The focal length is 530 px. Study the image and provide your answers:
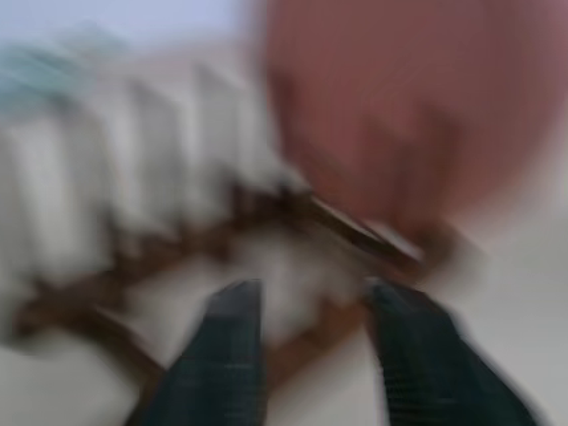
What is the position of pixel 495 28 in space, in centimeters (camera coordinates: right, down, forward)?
(8.3, -7.2, 21.2)

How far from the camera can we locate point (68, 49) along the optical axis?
64.7 cm

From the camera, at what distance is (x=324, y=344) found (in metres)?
0.210

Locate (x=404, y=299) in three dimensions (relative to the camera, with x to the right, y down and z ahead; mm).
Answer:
(19, 14, 85)

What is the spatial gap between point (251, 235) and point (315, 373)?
0.112 metres

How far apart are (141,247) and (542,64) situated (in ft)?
0.656

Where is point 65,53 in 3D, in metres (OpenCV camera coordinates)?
(-0.268, -0.196, 0.648)

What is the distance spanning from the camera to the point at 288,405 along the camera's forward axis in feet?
0.647

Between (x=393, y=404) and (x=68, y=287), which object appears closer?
(x=393, y=404)

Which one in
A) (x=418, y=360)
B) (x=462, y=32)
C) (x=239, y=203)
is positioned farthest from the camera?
(x=239, y=203)

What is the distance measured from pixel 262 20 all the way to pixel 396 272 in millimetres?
164

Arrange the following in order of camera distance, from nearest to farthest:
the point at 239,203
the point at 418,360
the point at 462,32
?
the point at 418,360
the point at 462,32
the point at 239,203

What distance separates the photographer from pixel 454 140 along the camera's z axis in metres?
0.239

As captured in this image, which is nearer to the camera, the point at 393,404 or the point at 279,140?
the point at 393,404

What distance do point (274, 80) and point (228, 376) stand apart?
266 mm

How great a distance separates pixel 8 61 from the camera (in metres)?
0.587

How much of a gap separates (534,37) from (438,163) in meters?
0.066

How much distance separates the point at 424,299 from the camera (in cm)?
8.5

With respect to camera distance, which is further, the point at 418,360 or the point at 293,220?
the point at 293,220

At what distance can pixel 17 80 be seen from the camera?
545mm

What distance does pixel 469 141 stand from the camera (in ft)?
0.770

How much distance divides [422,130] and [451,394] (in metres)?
0.198

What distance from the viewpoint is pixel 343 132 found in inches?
11.27
